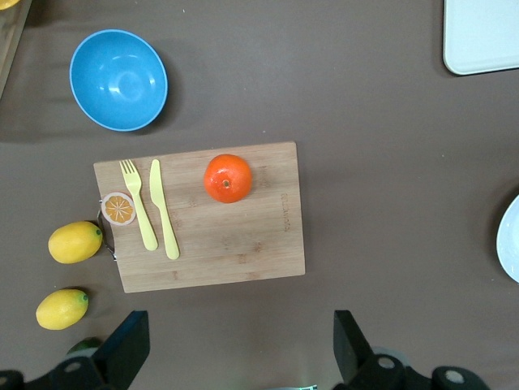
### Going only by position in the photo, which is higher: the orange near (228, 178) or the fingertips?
The orange near (228, 178).

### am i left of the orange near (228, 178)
No.

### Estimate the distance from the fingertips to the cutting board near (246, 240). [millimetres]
381 millimetres.

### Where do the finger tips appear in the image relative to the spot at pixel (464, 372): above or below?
Above.

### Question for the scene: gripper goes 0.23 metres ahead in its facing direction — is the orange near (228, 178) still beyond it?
Yes.

